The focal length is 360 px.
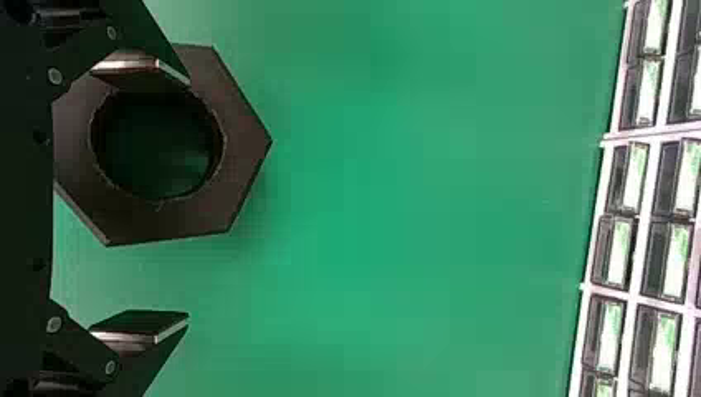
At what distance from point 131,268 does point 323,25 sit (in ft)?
0.665

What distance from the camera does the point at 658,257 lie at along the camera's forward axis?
0.330 meters

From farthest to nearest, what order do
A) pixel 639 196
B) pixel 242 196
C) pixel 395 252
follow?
1. pixel 639 196
2. pixel 395 252
3. pixel 242 196

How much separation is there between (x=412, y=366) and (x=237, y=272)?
165 mm

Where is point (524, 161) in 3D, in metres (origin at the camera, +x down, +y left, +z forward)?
(-0.040, -0.169, 0.348)

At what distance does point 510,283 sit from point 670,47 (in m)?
0.292

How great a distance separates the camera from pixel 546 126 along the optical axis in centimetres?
36.1

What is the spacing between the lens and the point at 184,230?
0.512ft

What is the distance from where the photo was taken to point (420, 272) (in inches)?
11.61

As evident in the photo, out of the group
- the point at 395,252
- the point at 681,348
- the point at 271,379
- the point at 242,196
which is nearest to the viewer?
the point at 242,196

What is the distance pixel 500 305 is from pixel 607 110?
10.28 inches

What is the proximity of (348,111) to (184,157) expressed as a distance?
0.119m

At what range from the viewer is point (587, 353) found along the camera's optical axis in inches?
14.37

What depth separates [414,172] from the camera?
29.1 cm

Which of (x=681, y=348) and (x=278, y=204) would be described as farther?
(x=681, y=348)

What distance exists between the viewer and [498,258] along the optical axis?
33.4 centimetres

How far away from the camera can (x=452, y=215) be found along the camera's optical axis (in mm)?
309

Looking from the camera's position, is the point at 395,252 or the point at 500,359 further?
the point at 500,359

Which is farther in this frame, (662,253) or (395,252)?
(662,253)

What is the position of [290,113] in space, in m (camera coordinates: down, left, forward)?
(-0.061, 0.043, 0.245)

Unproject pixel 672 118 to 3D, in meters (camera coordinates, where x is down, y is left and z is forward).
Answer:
(-0.082, -0.313, 0.345)

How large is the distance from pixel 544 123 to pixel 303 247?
27.7cm

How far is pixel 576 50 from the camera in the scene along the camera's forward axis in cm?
37.8
